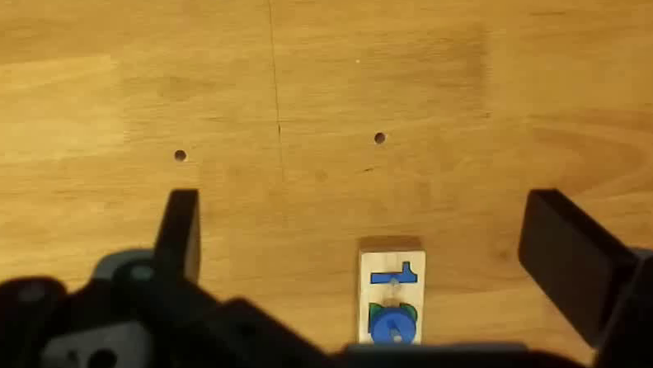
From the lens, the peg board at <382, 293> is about 52.0 centimeters away.
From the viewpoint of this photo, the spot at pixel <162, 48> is 44.3 centimeters away.
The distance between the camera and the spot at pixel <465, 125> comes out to 49.2 centimeters.
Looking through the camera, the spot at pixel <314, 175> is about 48.8 centimeters away.
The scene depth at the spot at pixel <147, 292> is 10.6 centimeters.
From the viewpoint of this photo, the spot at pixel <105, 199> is 47.2 centimeters away.
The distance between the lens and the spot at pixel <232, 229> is 49.3 centimeters.
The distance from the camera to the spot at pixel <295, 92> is 46.6 centimeters.
